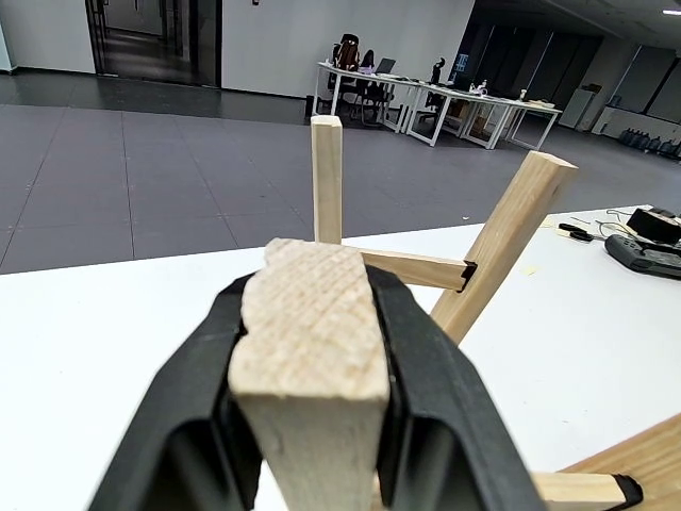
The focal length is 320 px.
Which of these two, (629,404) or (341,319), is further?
(629,404)

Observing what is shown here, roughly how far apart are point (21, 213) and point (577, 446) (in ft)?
7.179

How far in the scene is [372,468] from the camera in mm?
69

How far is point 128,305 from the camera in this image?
35.3cm

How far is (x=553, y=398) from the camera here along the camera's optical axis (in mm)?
349

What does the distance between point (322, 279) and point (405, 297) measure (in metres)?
0.019

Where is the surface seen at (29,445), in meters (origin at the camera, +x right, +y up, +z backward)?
(-0.221, -0.127, -0.226)

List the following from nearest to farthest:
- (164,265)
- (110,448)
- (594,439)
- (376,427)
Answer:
(376,427) → (110,448) → (594,439) → (164,265)

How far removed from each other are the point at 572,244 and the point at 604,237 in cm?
13.5

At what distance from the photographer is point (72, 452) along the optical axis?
0.751 ft

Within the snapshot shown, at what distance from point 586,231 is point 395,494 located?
0.934 m

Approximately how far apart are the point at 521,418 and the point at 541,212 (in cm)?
26.2

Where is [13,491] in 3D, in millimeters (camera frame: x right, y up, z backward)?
(-212, -145, -202)

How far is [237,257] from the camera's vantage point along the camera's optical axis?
1.523 ft

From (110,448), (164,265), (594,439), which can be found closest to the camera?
(110,448)

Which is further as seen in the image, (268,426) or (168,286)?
(168,286)

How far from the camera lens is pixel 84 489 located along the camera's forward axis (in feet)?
0.696

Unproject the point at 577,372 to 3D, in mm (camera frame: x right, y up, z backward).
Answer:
(288, -124, -389)

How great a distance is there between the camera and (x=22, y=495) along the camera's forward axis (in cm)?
20.1

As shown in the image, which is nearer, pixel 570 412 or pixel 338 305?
pixel 338 305

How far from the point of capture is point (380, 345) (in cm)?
6.1

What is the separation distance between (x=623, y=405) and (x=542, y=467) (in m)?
0.159

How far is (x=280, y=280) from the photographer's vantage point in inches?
2.91
